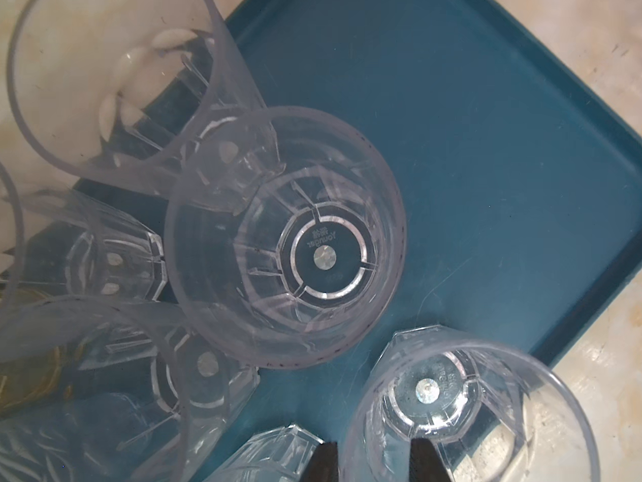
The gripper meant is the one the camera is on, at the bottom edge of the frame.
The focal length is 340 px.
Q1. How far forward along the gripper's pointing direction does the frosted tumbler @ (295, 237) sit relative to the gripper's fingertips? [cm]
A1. 13.1

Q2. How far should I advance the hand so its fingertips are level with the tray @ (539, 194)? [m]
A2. 0.136

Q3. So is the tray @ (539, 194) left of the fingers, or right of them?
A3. right

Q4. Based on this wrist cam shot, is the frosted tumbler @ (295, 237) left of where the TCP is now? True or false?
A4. True.

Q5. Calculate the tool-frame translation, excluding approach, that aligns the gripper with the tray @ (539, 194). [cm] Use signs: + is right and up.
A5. 10.2, 3.3

